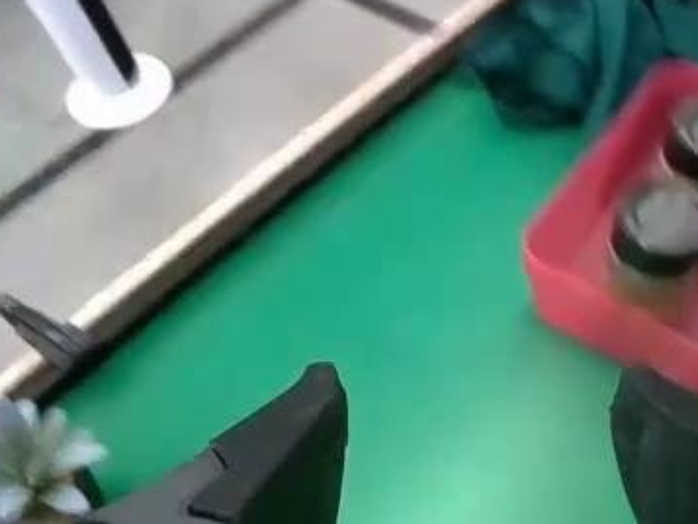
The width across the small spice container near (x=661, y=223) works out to 0.042 m.
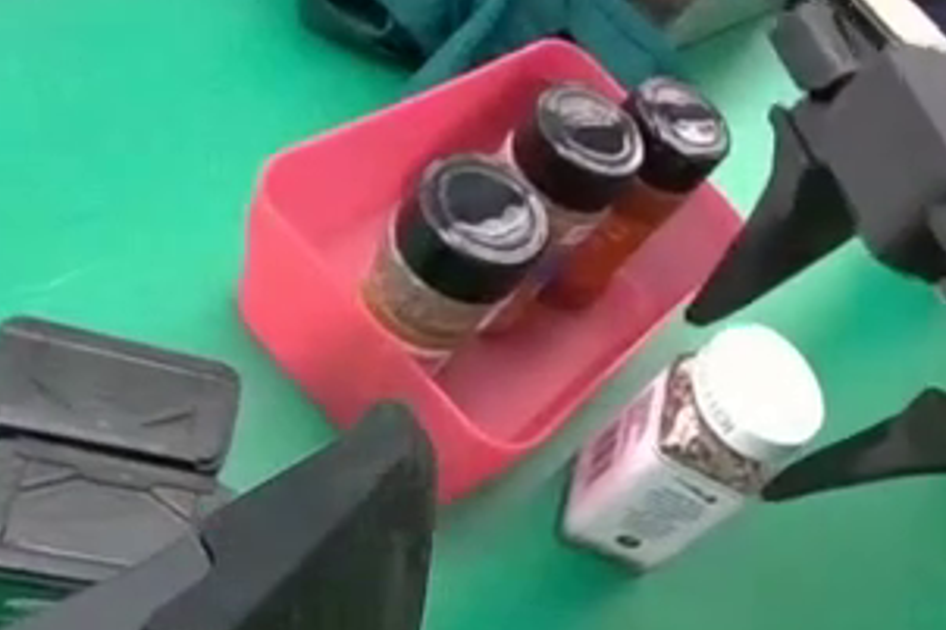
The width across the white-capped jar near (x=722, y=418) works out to 0.051 m.
